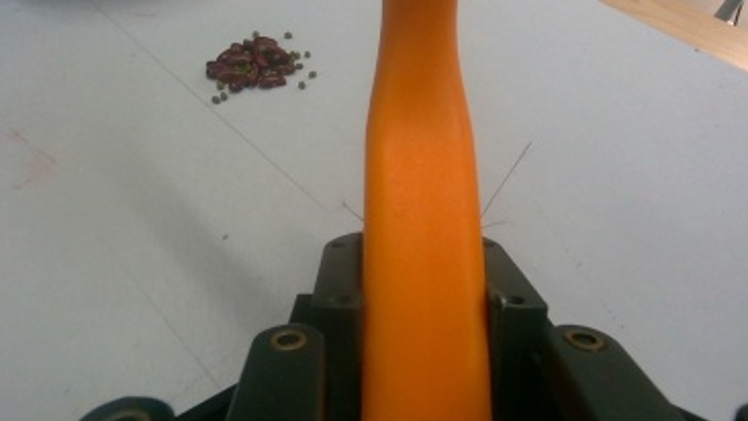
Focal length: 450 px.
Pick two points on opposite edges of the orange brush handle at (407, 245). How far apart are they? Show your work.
Physical size ~ 2.3 cm
Endpoints: (364, 245), (481, 245)
Size in pixels = 481 - 364 = 117 px
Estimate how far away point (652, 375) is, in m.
0.194
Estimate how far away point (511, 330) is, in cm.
7.7
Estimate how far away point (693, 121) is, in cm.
28.2
